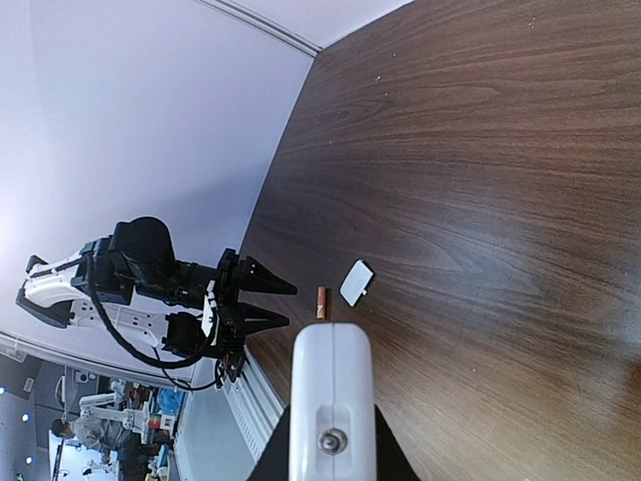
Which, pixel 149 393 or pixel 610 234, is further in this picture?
pixel 149 393

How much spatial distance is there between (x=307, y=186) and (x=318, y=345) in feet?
1.772

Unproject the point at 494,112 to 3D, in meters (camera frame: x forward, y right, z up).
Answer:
(0.299, 0.171, 0.127)

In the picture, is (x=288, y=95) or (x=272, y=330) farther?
(x=288, y=95)

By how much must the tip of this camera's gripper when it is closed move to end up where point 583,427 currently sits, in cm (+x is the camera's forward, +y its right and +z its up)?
(6.4, 17.0, -7.1)

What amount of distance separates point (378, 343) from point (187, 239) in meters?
0.618

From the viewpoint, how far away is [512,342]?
226 millimetres

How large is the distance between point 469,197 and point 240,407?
52.9 centimetres

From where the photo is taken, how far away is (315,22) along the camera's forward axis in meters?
0.709

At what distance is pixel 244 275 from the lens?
393 millimetres

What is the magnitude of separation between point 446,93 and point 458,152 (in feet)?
0.302

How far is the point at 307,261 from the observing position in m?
0.522

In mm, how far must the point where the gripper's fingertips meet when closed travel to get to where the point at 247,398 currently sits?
537

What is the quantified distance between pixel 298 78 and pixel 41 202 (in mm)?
744

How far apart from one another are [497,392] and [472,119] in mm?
266

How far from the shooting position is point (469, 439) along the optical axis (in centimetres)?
22.4

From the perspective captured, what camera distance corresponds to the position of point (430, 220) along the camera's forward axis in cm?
33.9

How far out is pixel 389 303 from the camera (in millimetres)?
353

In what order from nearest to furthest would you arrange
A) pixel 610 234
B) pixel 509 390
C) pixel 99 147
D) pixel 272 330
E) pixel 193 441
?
1. pixel 610 234
2. pixel 509 390
3. pixel 272 330
4. pixel 99 147
5. pixel 193 441

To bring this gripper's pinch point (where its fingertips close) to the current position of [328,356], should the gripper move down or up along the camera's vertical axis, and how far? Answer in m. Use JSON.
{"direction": "up", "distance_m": 0.029}

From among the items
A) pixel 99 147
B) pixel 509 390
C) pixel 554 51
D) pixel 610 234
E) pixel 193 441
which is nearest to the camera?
pixel 610 234

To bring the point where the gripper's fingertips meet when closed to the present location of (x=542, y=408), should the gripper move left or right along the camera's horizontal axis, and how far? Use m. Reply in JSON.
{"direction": "right", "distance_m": 0.153}

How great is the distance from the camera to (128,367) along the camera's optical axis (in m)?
0.787

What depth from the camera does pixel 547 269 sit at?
219 millimetres

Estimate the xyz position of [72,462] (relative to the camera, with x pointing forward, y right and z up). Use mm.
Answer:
(2483, -2831, -2508)

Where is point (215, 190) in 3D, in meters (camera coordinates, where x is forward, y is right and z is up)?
(0.816, -0.273, 0.119)
